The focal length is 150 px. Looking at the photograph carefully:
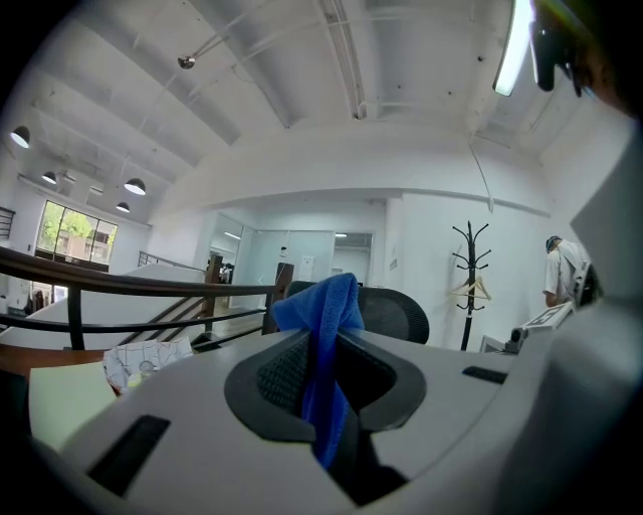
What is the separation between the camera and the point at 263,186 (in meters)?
2.00

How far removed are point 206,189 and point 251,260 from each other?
2.29 meters

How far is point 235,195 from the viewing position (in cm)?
217.3

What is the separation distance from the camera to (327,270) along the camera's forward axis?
11.789ft

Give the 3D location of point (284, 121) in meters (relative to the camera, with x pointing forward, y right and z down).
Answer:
(2.050, -0.587, -2.266)

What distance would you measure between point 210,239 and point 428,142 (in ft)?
13.94

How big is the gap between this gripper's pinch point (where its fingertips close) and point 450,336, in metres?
1.65

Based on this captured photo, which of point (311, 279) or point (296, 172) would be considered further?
point (311, 279)

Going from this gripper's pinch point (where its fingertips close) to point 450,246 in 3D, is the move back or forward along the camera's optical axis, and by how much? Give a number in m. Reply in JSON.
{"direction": "forward", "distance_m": 1.077}

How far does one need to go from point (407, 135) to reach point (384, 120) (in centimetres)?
43.9

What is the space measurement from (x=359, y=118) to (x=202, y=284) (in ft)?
8.79

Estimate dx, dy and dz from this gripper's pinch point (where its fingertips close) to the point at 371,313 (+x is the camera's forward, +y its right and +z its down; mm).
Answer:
(190, 101, 70)

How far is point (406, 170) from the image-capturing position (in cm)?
141.0

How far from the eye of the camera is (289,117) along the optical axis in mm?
2061

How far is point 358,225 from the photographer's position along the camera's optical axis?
348.7cm

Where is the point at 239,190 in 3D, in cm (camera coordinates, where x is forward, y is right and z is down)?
(216.4, -127.6, -103.1)

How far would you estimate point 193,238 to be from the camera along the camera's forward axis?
2.70 meters

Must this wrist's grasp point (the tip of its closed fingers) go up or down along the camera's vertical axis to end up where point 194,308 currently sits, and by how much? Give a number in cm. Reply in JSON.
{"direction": "down", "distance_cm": 76.5}

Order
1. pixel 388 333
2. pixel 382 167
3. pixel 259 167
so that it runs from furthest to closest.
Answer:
1. pixel 259 167
2. pixel 382 167
3. pixel 388 333

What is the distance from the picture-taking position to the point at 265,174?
2.04m

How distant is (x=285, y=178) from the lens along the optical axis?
1.89m

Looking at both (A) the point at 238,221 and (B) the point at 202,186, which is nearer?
(B) the point at 202,186

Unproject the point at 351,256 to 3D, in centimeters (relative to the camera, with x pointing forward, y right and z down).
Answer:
(462.6, 97.1, 5.8)

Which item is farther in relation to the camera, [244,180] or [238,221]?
[238,221]

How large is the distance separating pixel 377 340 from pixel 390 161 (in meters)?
1.96

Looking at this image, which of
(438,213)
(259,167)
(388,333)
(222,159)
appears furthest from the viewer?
(222,159)

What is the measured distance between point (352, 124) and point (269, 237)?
3.41 meters
